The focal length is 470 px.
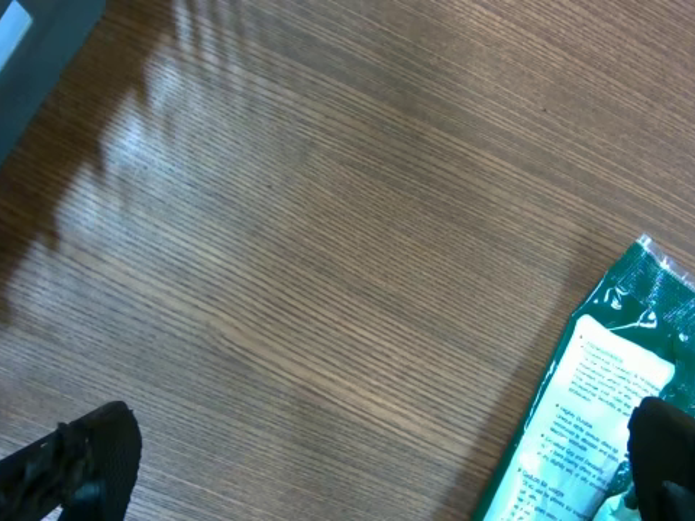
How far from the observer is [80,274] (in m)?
0.209

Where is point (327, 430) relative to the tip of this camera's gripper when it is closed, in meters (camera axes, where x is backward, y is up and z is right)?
(-0.116, -0.042, -0.015)

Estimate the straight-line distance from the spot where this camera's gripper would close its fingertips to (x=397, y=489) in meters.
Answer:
0.137

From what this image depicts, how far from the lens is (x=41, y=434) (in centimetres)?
20.4

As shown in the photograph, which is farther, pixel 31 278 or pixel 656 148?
pixel 656 148

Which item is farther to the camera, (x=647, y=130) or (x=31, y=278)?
(x=647, y=130)

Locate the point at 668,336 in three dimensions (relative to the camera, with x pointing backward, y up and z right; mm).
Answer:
(-217, -37, 157)

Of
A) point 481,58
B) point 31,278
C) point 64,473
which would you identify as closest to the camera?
point 64,473

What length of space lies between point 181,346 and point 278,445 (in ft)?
0.198

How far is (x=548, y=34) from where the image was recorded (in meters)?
0.231

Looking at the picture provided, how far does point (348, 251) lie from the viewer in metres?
0.217

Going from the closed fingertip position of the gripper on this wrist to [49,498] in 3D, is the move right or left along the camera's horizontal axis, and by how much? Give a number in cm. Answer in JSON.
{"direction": "left", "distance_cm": 5.1}

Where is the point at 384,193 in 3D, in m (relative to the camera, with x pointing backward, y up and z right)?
(-0.220, 0.031, 0.018)

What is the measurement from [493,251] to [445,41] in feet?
0.346

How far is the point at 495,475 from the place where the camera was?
214mm

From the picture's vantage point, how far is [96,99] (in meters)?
0.214

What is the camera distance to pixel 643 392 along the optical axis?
0.212 m

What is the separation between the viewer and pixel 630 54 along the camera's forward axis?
0.765 ft

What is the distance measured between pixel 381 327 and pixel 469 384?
0.050 m

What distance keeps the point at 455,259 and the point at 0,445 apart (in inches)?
8.18

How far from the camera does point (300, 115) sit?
220 millimetres

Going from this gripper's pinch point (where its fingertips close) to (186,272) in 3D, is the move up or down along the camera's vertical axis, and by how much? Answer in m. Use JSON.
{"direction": "up", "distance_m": 0.029}

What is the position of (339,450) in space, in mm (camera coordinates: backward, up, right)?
(-211, -85, -3)

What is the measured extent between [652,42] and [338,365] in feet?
0.765

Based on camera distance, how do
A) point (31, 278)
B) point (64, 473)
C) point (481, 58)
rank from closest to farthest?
point (64, 473), point (31, 278), point (481, 58)

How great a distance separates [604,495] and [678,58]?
0.227 m
